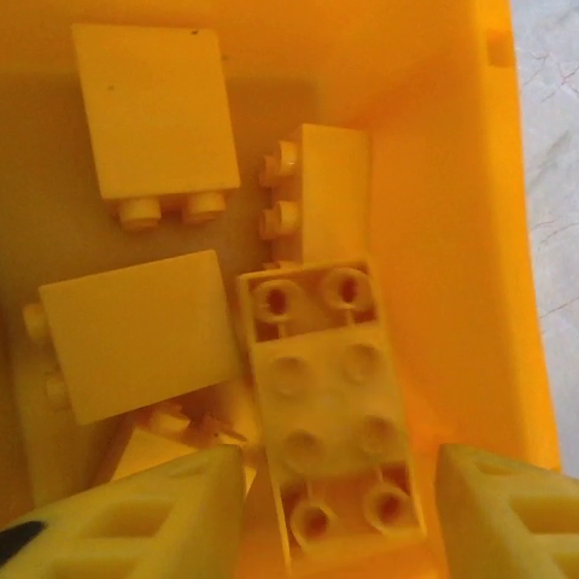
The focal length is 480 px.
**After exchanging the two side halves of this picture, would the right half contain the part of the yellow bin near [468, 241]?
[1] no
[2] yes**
1

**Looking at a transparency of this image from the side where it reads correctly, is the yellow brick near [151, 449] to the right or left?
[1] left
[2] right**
1

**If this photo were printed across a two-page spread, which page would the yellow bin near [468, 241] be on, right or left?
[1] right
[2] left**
1

